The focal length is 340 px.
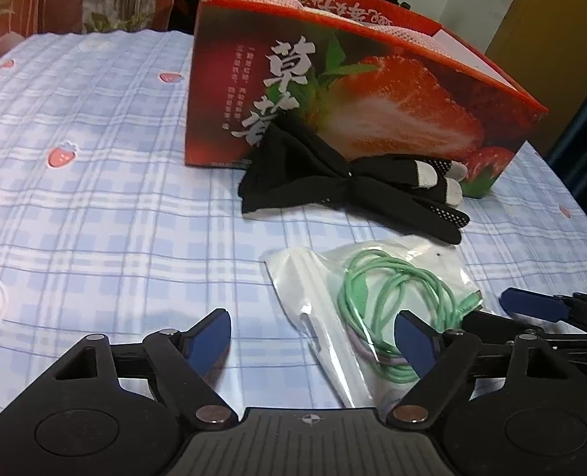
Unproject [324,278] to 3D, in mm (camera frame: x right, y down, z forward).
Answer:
(19, 25, 203)

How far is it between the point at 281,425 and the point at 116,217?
186 millimetres

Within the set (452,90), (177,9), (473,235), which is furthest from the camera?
(177,9)

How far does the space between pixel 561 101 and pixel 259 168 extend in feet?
2.786

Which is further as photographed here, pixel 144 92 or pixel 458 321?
pixel 144 92

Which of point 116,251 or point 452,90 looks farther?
point 452,90

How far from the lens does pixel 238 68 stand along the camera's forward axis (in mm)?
185

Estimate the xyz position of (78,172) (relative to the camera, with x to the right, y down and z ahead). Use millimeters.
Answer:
(-162, -48, 210)

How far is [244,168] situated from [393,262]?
130 millimetres

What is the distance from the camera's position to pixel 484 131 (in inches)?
9.68

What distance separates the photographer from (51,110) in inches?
9.61

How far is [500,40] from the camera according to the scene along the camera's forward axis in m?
0.571

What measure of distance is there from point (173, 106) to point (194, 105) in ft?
0.348

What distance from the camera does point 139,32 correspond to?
0.406 m

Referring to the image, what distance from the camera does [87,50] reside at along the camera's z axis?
1.103ft

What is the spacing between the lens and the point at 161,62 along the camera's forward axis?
0.341 metres

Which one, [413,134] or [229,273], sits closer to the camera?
[229,273]

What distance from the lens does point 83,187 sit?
203 mm

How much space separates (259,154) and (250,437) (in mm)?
199

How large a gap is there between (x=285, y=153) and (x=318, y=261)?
77 mm

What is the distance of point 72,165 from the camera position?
213 millimetres

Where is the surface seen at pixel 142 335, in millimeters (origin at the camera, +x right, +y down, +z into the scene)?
(-78, 50, 155)

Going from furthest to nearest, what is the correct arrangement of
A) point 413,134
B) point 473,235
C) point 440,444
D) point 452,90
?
1. point 473,235
2. point 413,134
3. point 452,90
4. point 440,444
